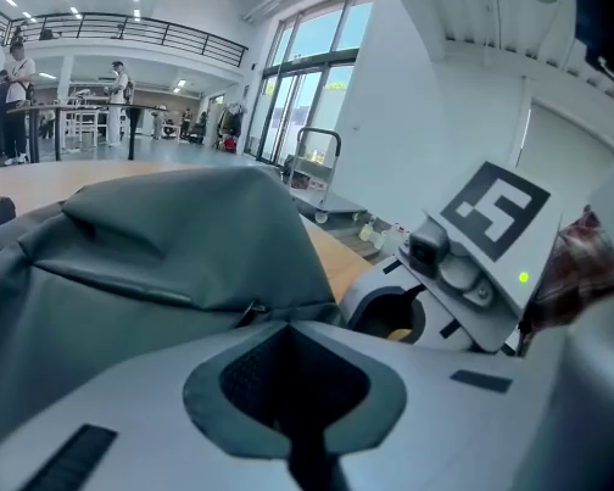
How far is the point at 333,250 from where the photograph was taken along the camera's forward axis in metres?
0.376

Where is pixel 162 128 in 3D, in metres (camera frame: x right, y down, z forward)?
(-5.483, -4.454, 4.963)

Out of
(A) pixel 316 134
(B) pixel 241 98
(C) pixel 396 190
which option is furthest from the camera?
(B) pixel 241 98

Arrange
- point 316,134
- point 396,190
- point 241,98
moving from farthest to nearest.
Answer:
point 241,98 → point 316,134 → point 396,190

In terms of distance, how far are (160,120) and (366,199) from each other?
771.1 centimetres

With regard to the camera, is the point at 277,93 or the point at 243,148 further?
the point at 243,148

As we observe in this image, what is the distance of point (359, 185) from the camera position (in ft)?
8.381

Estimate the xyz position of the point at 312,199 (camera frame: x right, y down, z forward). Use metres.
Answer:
(0.064, -0.505, 1.969)

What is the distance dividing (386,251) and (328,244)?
202.4 centimetres

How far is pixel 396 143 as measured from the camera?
209.9 cm

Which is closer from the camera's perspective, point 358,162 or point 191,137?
point 358,162

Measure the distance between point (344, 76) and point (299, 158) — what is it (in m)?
2.575

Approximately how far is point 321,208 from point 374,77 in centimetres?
228.6

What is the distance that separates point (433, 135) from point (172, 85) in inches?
301.52

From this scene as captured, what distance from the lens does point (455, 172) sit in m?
1.714

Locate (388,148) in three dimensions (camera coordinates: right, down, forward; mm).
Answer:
(1111, -1279, 2189)

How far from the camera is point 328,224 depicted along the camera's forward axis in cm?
201.0

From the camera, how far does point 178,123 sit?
4958 mm

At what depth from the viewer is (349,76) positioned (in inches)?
102.61

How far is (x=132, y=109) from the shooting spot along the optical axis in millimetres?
881

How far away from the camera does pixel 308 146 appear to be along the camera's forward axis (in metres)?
3.495

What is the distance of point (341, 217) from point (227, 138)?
4455 millimetres

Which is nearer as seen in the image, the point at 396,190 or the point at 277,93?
the point at 396,190
